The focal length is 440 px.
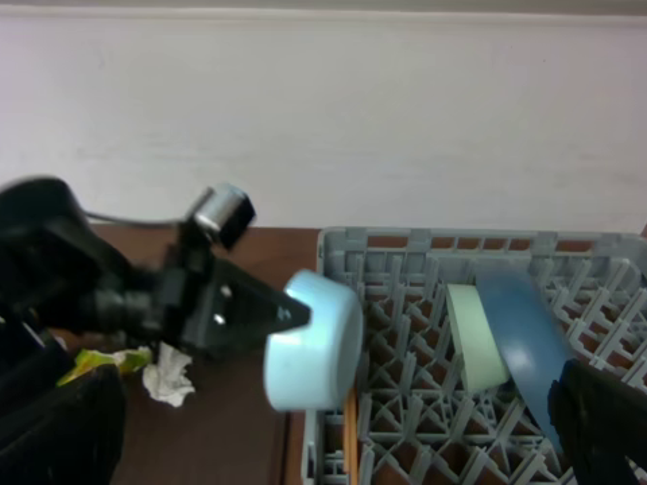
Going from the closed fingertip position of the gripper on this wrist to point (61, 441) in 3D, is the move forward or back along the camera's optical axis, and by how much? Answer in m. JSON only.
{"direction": "back", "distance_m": 0.020}

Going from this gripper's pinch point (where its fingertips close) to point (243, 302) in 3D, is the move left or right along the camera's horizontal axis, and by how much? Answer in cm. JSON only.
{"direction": "left", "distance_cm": 5.7}

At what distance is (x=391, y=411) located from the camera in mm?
515

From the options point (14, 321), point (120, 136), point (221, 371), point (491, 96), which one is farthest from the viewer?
point (120, 136)

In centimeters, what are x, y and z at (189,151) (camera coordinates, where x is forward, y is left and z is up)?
(70.6, 21.5, 14.6)

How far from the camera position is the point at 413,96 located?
2.081 feet

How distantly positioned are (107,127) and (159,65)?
0.466 feet

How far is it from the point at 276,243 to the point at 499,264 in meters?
0.36

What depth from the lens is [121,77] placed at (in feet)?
2.08

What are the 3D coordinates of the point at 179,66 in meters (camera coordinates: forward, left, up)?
(0.620, 0.203, 0.250)

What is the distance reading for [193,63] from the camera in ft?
2.02

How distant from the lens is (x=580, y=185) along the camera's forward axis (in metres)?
0.72

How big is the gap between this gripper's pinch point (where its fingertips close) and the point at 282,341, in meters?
0.22

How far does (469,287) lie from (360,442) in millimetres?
214

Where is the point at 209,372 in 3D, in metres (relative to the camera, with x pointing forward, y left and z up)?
(0.566, 0.146, -0.167)

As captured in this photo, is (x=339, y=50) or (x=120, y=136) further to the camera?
(x=120, y=136)

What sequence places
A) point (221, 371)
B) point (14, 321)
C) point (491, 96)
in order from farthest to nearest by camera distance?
point (491, 96), point (221, 371), point (14, 321)

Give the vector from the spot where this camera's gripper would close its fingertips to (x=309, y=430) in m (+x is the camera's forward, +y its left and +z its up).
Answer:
(0.317, 0.015, -0.143)

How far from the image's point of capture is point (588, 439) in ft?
0.27

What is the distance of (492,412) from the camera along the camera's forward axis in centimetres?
51.0

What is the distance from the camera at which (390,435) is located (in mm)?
488

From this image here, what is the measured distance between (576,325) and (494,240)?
16.2 centimetres

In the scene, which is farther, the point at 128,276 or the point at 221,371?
the point at 221,371

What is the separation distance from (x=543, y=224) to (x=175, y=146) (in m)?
0.64

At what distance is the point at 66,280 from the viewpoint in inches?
11.89

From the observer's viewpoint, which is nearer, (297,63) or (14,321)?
(14,321)

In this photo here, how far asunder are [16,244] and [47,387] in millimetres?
108
